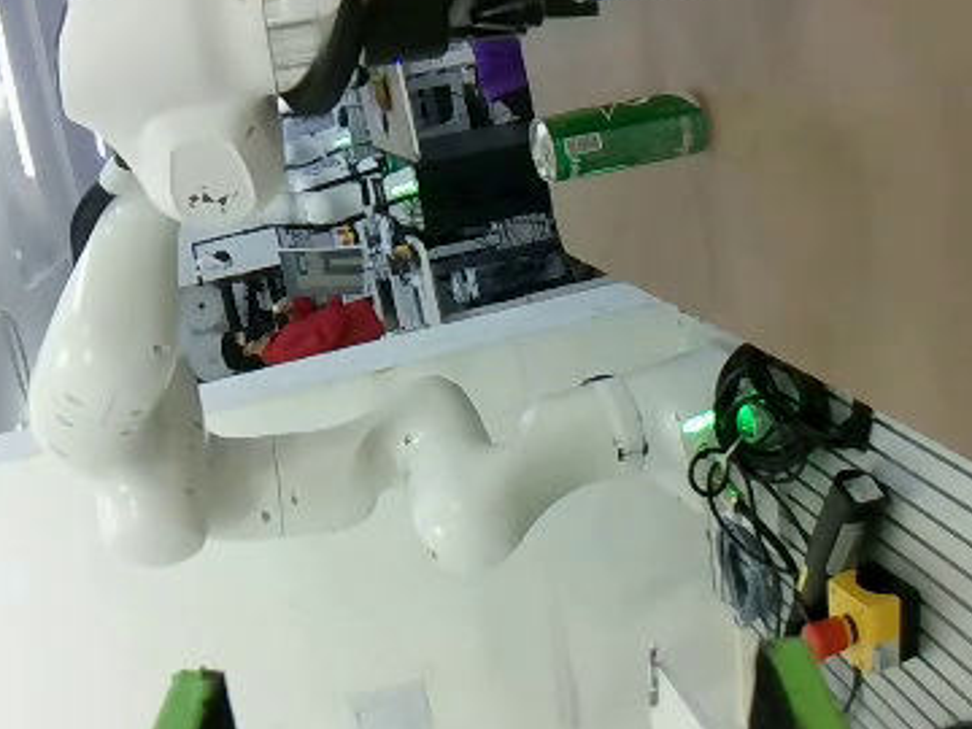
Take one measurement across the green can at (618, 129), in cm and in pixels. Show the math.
Real size ≈ 5.2 cm
Opposite edges: (613, 103), (626, 169)
Size in the image = √((626 - 613)² + (169 - 103)²) = 67 px
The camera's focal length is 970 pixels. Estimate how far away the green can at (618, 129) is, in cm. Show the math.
Distance = focal length × real size / size in the image = 970 × 5.2 / 67 = 75.3 cm
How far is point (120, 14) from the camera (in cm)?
51.2
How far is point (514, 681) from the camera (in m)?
2.269
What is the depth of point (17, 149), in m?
4.885
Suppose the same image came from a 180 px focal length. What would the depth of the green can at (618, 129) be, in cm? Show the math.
Distance = focal length × real size / size in the image = 180 × 5.2 / 67 = 14.0 cm
